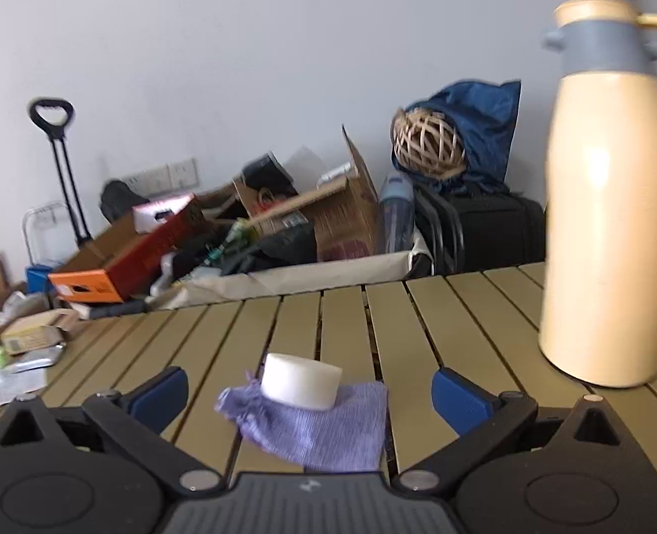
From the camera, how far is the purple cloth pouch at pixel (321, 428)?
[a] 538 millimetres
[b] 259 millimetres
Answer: [b]
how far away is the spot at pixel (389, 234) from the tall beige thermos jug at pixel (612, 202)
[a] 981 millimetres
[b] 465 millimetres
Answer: [b]
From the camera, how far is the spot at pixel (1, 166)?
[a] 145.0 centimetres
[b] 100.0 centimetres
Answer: [b]
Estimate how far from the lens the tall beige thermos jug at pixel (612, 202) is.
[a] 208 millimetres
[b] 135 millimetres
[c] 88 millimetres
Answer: [a]
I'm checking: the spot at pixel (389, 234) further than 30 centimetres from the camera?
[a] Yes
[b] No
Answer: [a]
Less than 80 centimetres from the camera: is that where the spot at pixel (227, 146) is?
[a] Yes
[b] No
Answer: [b]
